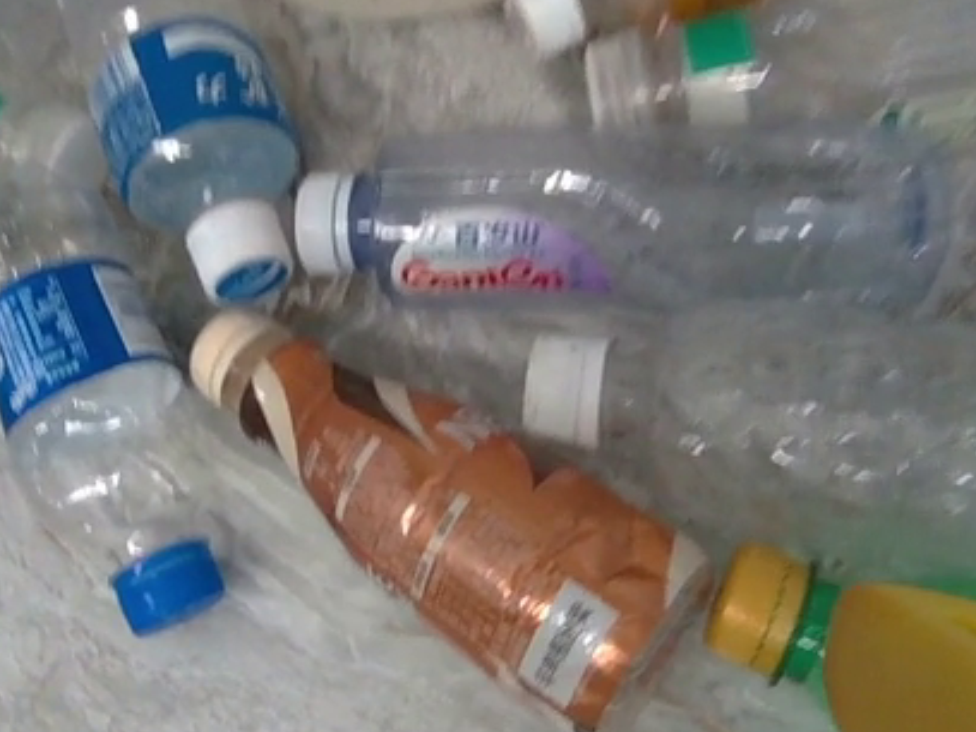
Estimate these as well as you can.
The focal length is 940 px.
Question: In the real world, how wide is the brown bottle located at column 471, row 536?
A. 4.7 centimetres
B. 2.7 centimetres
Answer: A. 4.7 centimetres

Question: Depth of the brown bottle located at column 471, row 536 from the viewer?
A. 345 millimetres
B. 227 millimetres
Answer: B. 227 millimetres

